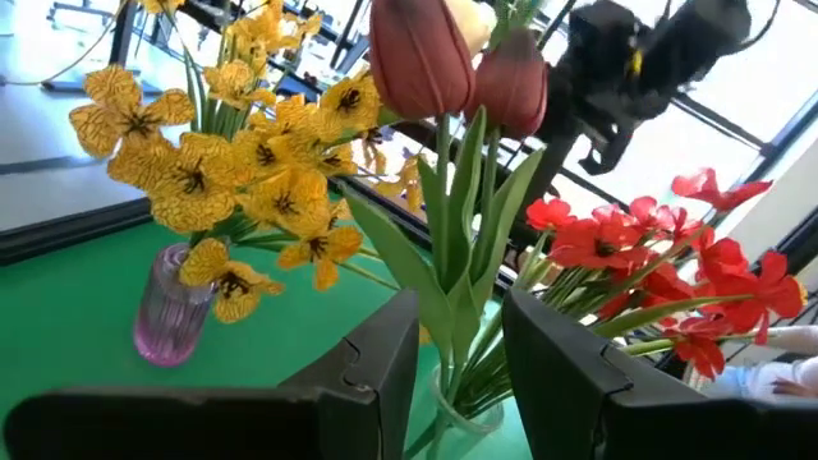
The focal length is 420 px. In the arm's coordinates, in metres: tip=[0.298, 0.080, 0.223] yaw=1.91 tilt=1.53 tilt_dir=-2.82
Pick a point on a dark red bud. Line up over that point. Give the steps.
Dark red bud: pixel (418, 56)
Spot straight below the gripper: below the image
Error right in the image ≈ -0.036 m
Error up in the image ≈ 0.068 m
Image right, in the arm's axes = (cos(yaw), sin(yaw)) = (cos(1.91), sin(1.91)) = (-0.333, 0.943)
Image up, in the arm's axes = (-sin(yaw), cos(yaw)) = (-0.943, -0.333)
Move = error right * image right + error up * image up = -0.036 * (-0.333, 0.943) + 0.068 * (-0.943, -0.333) = (-0.052, -0.057) m
New position = tip + move = (0.298, 0.080) + (-0.052, -0.057) = (0.246, 0.023) m
Distance to move = sqrt((-0.052)^2 + (-0.057)^2) = 0.077 m
Already lined up (within 0.02 m)? 0.077 >= 0.02, so no
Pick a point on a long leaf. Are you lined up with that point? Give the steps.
Long leaf: pixel (413, 275)
Spot straight below the gripper: below the image
Error right in the image ≈ 0.000 m
Error up in the image ≈ 0.054 m
Image right, in the arm's axes = (cos(yaw), sin(yaw)) = (cos(1.91), sin(1.91)) = (-0.333, 0.943)
Image up, in the arm's axes = (-sin(yaw), cos(yaw)) = (-0.943, -0.333)
Move = error right * image right + error up * image up = 0.000 * (-0.333, 0.943) + 0.054 * (-0.943, -0.333) = (-0.051, -0.018) m
New position = tip + move = (0.298, 0.080) + (-0.051, -0.018) = (0.247, 0.062) m
Distance to move = sqrt((-0.051)^2 + (-0.018)^2) = 0.054 m
Lined up (within 0.02 m)? 0.054 >= 0.02, so no
